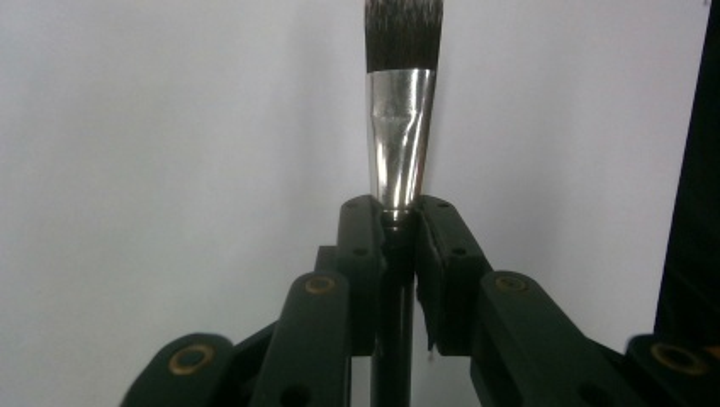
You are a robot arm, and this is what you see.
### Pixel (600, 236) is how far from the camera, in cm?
About 14.0cm.

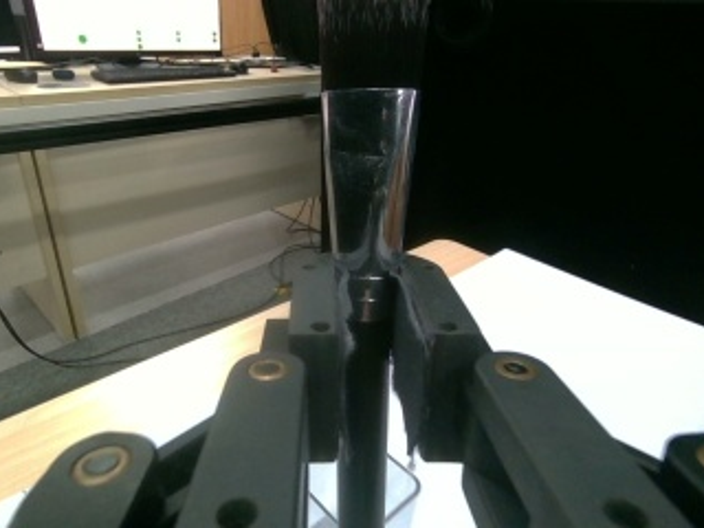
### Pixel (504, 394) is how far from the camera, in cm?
About 6.6cm.

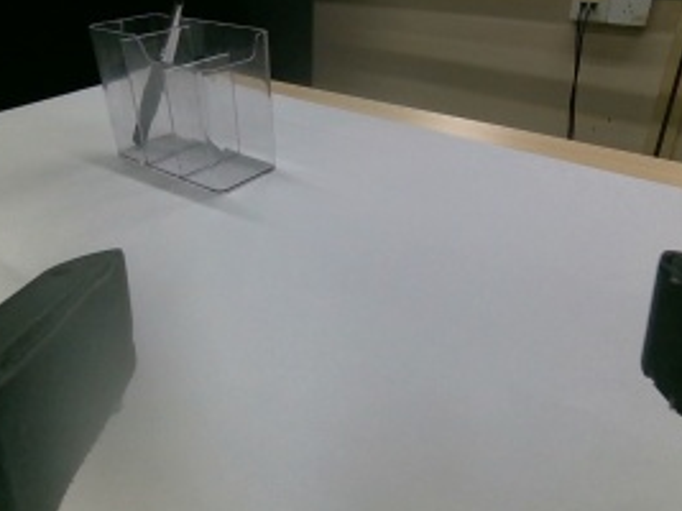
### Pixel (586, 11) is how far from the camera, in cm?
About 129.2cm.

